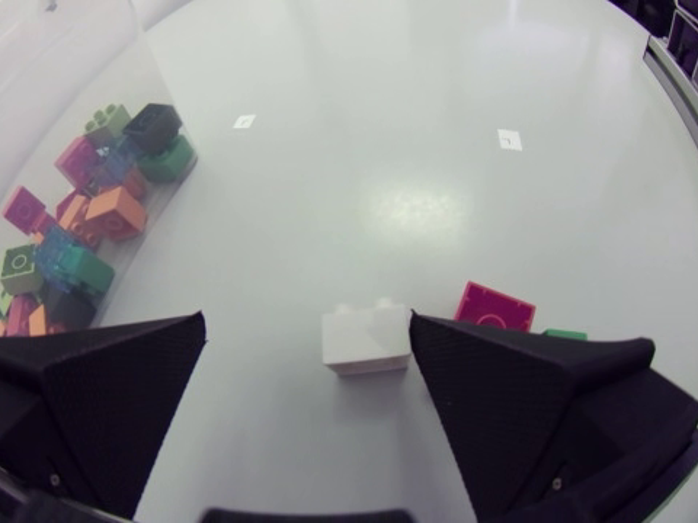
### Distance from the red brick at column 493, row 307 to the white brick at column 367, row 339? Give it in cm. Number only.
5.3

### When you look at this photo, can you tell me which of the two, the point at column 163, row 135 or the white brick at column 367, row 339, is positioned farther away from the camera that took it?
point at column 163, row 135

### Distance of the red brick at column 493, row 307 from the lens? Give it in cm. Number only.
12.3

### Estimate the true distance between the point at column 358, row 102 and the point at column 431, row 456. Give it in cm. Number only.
22.5

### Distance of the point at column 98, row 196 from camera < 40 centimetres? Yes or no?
yes

